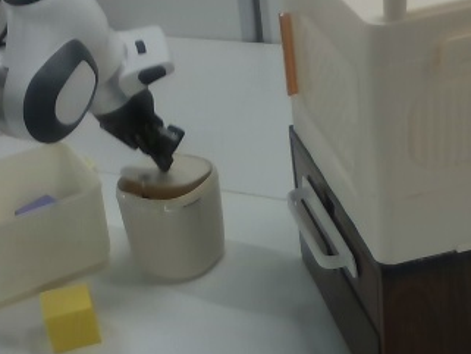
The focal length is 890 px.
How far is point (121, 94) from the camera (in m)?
1.03
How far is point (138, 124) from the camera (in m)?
1.09
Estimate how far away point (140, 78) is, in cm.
102.6
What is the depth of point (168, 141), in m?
1.13
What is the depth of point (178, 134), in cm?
111.7
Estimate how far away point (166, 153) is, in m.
1.15
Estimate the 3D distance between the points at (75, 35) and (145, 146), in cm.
23.5
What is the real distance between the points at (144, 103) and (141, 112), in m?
0.01
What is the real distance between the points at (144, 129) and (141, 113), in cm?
3.7
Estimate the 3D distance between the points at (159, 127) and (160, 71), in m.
0.10
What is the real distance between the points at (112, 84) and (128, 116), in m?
0.07
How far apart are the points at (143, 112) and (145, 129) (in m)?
0.04
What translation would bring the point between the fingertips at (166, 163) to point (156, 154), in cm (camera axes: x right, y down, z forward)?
-1.0, -0.7, -4.8
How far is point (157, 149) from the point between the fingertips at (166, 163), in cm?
5.2
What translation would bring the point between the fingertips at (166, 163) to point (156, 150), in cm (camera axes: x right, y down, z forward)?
-1.0, -1.2, -5.6
